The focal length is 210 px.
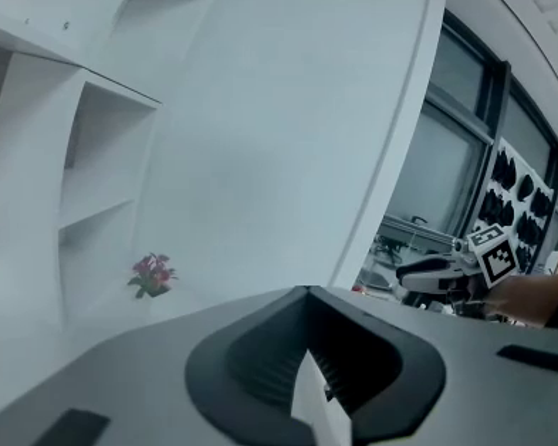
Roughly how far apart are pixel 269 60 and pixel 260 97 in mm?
141

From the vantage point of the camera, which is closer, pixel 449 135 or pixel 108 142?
pixel 108 142

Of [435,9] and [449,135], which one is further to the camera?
[449,135]

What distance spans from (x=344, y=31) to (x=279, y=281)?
1.04 metres

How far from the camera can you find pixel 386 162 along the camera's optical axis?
29.86 inches

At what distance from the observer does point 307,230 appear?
2.709 feet

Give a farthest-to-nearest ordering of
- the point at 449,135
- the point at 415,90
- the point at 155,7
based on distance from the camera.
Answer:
the point at 449,135
the point at 415,90
the point at 155,7

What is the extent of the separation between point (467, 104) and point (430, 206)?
0.91 meters

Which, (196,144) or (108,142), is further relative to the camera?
(196,144)

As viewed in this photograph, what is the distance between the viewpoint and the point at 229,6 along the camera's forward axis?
524 millimetres

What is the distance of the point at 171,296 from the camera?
616 mm

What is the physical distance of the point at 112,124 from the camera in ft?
1.54

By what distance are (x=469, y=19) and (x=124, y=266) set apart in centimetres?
240.8

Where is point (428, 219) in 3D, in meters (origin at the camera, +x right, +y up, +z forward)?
(1.016, -0.013, 1.271)

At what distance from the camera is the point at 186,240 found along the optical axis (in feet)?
2.58

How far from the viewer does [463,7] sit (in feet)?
2.15

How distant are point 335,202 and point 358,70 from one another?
52.9 centimetres

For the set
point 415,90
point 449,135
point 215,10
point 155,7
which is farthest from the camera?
point 449,135

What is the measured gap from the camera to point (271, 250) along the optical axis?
0.84m

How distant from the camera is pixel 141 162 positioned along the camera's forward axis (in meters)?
0.51

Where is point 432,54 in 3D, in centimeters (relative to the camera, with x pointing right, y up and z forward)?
(68.1, 72.8, 61.2)

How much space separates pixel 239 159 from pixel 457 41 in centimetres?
189.7

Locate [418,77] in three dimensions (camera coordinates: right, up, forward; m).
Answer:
(0.586, 0.598, 0.648)
